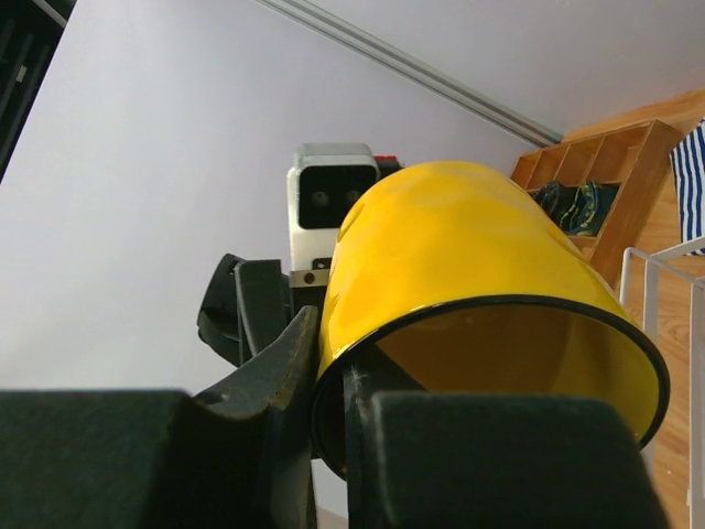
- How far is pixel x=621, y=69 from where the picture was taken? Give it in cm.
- Estimated at 60.4 cm.
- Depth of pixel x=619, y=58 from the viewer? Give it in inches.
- Pixel x=619, y=58 sits about 23.1 in away.
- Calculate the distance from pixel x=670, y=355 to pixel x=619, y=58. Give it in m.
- It's about 0.403 m.
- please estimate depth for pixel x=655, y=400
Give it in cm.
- 10.6 cm, roughly.
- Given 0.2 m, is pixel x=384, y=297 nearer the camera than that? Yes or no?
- Yes
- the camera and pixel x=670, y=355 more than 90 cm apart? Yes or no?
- No
